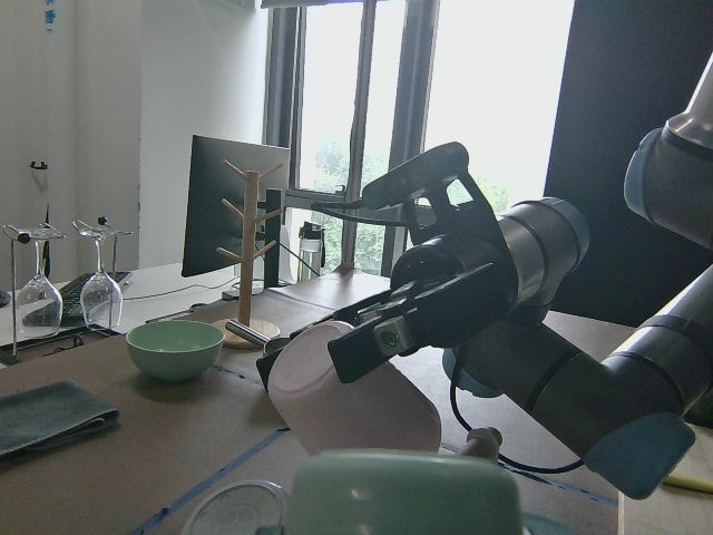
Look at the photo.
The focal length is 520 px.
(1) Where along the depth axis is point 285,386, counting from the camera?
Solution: approx. 27.1 centimeters
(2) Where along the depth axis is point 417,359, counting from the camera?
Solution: approx. 90.4 centimeters
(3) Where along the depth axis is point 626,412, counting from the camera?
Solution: approx. 38.8 centimeters
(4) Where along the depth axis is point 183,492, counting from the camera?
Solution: approx. 49.6 centimeters
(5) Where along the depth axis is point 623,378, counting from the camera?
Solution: approx. 40.5 centimeters
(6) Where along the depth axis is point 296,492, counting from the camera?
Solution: approx. 11.5 centimeters
